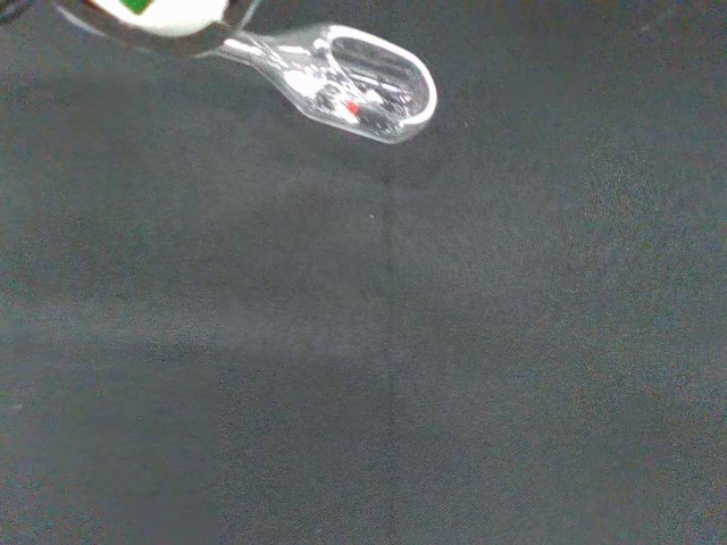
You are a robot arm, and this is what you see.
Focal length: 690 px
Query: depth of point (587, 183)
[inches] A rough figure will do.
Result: 11 in
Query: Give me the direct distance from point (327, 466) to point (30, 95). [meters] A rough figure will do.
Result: 0.18 m
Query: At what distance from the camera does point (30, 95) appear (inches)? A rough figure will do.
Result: 11 in
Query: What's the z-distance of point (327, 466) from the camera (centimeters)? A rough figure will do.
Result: 22 cm
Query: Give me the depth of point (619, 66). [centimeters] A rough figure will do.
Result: 32 cm
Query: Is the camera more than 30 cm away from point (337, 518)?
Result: No
